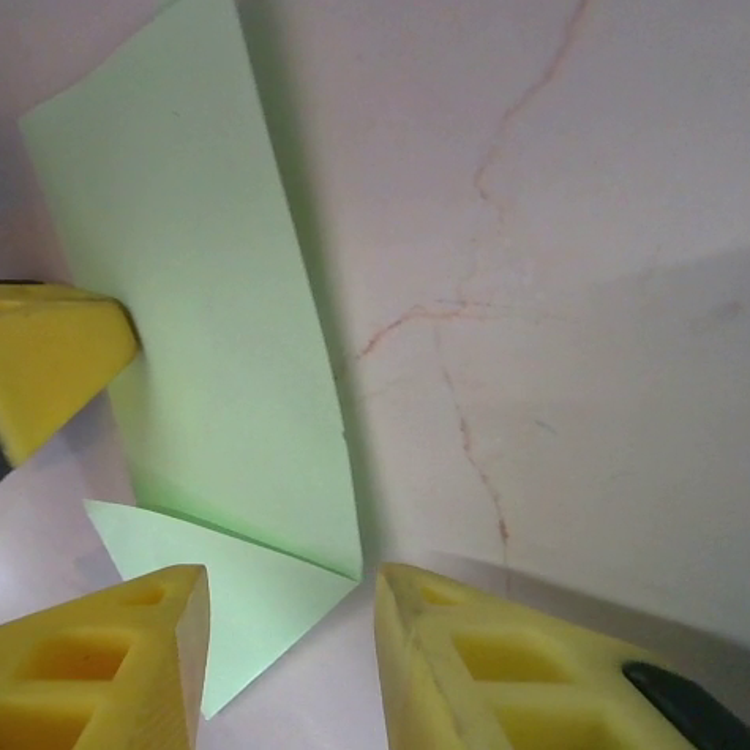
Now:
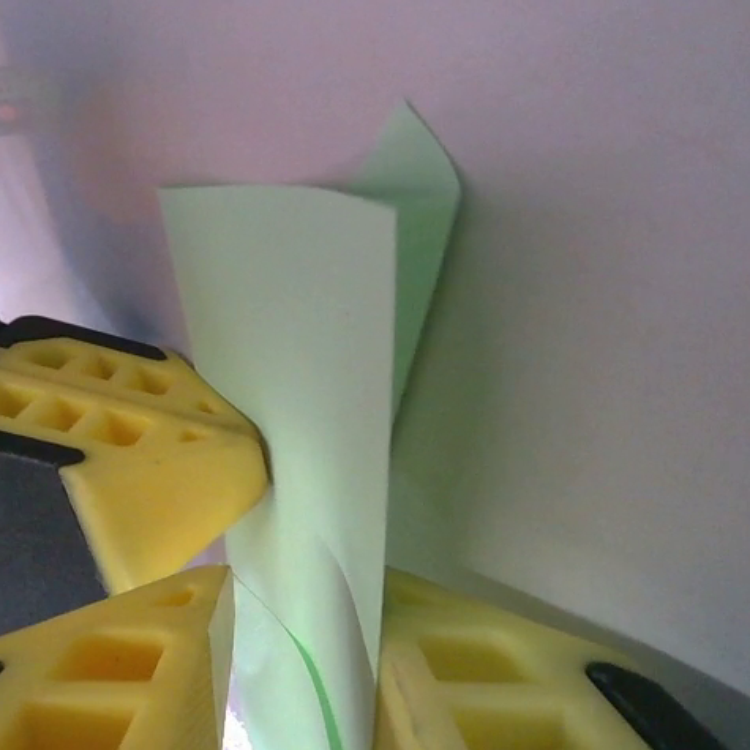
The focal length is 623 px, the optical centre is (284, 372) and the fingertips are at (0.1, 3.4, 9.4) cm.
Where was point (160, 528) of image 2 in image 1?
[44, 379]
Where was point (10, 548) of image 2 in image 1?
out of view
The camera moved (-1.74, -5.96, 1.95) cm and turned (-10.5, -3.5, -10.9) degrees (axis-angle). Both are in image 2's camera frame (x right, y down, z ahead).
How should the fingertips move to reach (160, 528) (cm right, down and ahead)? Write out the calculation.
Same point in image 1: (44, 379)
Lens distortion: small
Corrected for the turn = (44, 379) rotated by (10.5, 3.5, 10.9) degrees = (96, 223)
Disparity in y = 223 - 528 = -305 px
Pixels from centre = 223 - 372 = -149 px
Depth = (focal length × move down - pixels from centre × move ahead) / disparity = (623 × (-5.96) - (-149) × 1.95) / (-305) = (-3713.08 - (-290.55)) / (-305) = -3422.53 / (-305) = 11.2 cm
Right of the camera = (x - centre x) × depth / focal length = (160 - 284) × 11.2 / 623 = -2.2 cm
Down from the camera = (y - centre y) × depth / focal length = (528 - 372) × 11.2 / 623 = 2.8 cm
From the fingertips = (right, down, depth) - fingertips = (-2.2, 2.8, 11.2) - (0.1, 3.4, 9.4) = (-2.3, -0.6, 1.8) cm
Between the fingers? no
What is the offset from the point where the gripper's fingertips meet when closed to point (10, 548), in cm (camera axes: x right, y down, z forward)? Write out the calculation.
Same point in image 1: out of view, so can't triangulate
Depth by eye ≈ 11.5 cm
Right of the camera = (x - centre x) × depth / focal length = (10 - 284) × 11.5 / 623 = -5.1 cm
Down from the camera = (y - centre y) × depth / focal length = (548 - 372) × 11.5 / 623 = 3.2 cm
From the fingertips = (right, down, depth) - fingertips = (-5.1, 3.2, 11.5) - (0.1, 3.4, 9.4) = (-5.2, -0.2, 2.1) cm
Between the fingers? no
